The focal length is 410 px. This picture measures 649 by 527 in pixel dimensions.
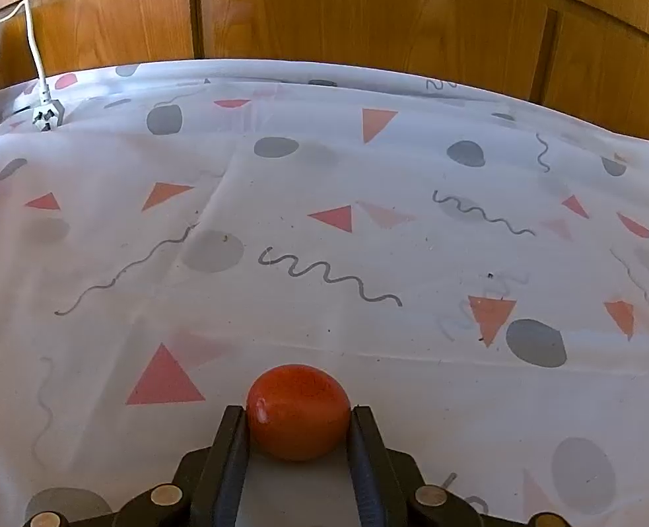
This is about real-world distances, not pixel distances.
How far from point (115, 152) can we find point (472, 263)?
0.251 metres

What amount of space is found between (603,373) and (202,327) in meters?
0.172

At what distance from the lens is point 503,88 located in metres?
0.397

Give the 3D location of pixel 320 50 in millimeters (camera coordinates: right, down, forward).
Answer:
(-1, -233, 400)

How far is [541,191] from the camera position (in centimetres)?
26.6

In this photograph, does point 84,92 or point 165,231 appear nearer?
point 165,231

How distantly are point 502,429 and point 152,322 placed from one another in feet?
0.449

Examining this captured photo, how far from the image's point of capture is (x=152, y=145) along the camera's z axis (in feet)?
0.898

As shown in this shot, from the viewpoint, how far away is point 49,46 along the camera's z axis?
0.391m

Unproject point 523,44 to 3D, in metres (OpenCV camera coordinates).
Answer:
(0.220, -0.246, 0.362)

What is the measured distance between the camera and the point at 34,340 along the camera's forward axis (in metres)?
0.132

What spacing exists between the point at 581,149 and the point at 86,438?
1.200 ft

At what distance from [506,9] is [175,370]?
0.453m

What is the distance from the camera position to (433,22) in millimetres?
367

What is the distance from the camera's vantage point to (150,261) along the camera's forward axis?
177 millimetres

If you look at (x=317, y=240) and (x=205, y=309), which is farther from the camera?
(x=317, y=240)

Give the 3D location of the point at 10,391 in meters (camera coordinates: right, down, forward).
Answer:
(-0.116, 0.044, 0.112)

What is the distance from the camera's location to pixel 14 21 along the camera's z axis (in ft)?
1.180

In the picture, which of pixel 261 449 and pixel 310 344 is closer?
pixel 261 449

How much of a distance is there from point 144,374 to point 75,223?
0.391 ft

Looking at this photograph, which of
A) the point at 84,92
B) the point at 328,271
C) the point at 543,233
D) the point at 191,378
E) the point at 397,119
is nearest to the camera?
the point at 191,378

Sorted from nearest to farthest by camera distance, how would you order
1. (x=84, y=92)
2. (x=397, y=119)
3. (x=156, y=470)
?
(x=156, y=470), (x=397, y=119), (x=84, y=92)

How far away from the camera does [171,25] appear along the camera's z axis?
0.387 meters
